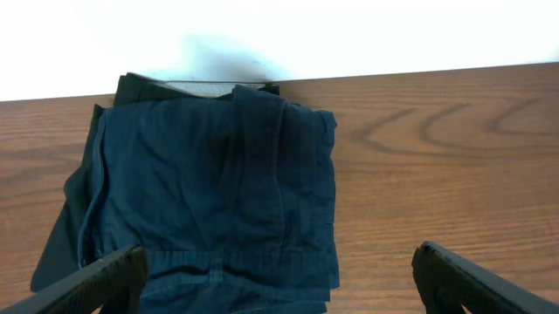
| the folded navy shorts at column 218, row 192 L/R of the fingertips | left |
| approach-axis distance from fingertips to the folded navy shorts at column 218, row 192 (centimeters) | 16.9 |
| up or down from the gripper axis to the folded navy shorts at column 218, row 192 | down |
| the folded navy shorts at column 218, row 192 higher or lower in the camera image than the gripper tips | higher |
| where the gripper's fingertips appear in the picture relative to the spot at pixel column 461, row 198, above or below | below |
